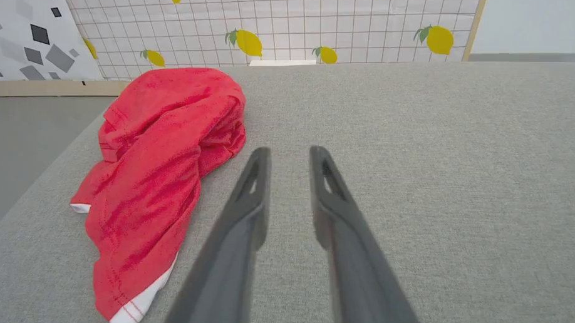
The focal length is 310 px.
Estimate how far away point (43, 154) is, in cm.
98.3
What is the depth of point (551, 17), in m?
1.011
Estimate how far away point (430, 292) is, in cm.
21.0
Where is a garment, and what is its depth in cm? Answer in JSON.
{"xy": [160, 171], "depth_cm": 26.2}
